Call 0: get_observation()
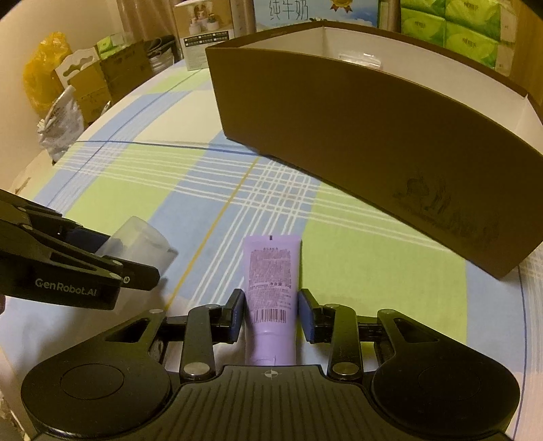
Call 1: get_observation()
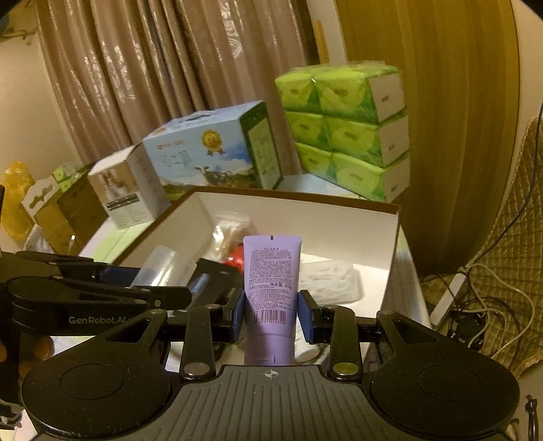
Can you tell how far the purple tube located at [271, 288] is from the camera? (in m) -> 0.14 m.
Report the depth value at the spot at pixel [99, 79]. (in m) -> 1.11 m.
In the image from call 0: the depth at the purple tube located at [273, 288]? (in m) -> 0.14 m.
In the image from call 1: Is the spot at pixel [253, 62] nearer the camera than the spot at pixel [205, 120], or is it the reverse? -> The spot at pixel [205, 120].
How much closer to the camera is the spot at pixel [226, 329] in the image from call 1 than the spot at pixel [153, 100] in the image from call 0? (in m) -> 0.32 m.
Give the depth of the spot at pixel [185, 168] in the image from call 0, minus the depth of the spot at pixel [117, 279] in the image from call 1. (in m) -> 0.08 m.
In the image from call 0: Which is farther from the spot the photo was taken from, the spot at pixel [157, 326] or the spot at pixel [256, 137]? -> The spot at pixel [256, 137].
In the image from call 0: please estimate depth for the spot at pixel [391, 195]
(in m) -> 0.19 m.
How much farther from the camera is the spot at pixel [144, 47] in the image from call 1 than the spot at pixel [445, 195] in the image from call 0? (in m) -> 0.86 m.
